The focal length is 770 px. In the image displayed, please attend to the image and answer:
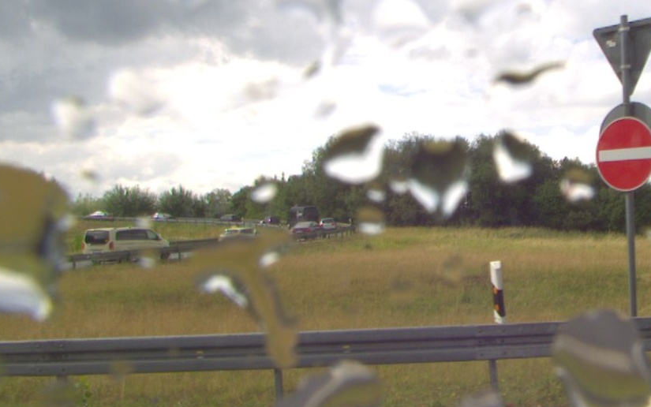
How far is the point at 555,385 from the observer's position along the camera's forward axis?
8322mm

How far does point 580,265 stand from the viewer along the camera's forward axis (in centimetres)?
3611

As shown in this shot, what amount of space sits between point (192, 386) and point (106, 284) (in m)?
21.9

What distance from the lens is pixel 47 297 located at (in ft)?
87.6

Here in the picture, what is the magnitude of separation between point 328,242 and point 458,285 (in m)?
30.7

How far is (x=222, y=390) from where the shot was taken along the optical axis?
9.51 meters

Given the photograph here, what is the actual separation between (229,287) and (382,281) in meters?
5.94

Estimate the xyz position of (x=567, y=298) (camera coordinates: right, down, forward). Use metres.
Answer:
(8.19, 3.08, 25.25)

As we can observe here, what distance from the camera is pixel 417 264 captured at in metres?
35.6

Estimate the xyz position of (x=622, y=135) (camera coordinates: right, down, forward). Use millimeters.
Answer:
(3085, -695, 7753)

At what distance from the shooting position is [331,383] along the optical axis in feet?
31.5

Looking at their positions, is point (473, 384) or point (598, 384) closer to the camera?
point (598, 384)

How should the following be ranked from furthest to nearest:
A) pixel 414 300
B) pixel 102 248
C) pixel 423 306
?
pixel 102 248 → pixel 414 300 → pixel 423 306

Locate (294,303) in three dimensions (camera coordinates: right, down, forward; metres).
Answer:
(-1.02, 3.38, 27.56)

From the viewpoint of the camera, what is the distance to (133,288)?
29.6 meters

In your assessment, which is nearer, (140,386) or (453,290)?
(140,386)

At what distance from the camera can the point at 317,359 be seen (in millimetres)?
7023

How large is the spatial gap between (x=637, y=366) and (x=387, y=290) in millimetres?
19767

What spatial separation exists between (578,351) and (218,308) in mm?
19645

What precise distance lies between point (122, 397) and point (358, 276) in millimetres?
23243

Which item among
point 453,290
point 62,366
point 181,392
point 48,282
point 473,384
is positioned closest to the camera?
point 62,366

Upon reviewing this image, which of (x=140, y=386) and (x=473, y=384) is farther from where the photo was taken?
(x=140, y=386)

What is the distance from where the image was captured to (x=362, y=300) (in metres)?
27.2
